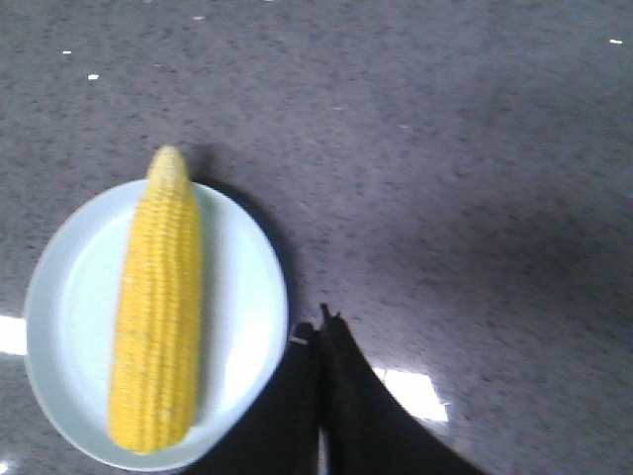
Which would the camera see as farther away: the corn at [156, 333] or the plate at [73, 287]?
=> Of the corn at [156, 333] and the plate at [73, 287], the one farther from the camera is the plate.
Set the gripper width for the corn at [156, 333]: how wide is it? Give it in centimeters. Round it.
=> The true width of the corn at [156, 333] is 5 centimeters.
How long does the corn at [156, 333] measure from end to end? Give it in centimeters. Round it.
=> Lengthwise, the corn at [156, 333] comes in at around 18 centimeters.
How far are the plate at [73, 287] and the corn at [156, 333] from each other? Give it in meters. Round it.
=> The plate at [73, 287] and the corn at [156, 333] sit about 0.10 meters from each other.
